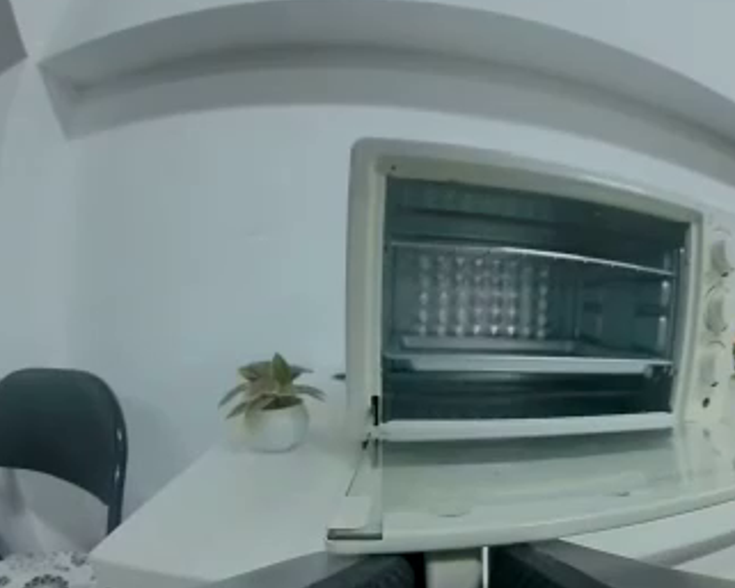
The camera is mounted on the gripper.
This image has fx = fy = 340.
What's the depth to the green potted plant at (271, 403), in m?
Depth: 0.294 m.
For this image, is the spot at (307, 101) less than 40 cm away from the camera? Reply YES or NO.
NO
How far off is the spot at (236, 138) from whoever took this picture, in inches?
Its depth is about 30.4 in.
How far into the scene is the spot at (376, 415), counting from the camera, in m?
The depth is 0.278 m.
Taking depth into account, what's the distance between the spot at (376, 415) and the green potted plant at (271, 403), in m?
approx 0.094 m
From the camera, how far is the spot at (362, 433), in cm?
It's roughly 27.5 cm from the lens.
